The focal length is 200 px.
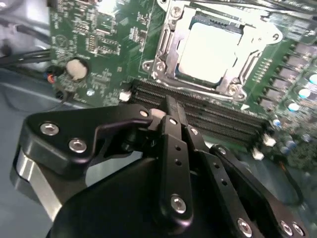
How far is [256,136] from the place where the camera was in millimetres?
204

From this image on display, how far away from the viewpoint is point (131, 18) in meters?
0.17

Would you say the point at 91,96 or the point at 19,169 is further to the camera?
the point at 91,96

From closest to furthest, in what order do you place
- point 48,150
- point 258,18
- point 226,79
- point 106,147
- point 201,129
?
point 48,150 → point 106,147 → point 258,18 → point 226,79 → point 201,129

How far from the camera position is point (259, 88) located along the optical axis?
0.597 ft

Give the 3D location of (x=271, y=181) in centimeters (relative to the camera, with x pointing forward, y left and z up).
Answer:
(20.0, -11.7, -6.6)

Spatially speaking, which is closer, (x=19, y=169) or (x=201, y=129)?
(x=19, y=169)

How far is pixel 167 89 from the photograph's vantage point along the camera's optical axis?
0.644ft

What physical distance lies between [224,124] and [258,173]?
0.208 feet

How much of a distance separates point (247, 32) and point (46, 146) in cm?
16.0

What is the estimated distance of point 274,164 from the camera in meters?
0.22

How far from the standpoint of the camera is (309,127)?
19.6cm

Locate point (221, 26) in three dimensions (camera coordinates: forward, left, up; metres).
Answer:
(0.154, -0.050, 0.073)

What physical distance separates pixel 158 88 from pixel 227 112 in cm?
7.5

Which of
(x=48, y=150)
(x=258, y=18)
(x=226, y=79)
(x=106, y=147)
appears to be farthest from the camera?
(x=226, y=79)

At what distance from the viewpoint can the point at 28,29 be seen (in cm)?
20.1

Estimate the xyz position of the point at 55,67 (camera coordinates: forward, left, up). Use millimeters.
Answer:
(198, 104, 51)

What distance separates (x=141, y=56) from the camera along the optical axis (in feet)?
0.60

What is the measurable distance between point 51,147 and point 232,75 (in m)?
0.16

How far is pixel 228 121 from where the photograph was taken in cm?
20.4

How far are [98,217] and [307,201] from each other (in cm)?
21.2

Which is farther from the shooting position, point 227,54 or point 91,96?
point 91,96

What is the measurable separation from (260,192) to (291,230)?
0.058 ft
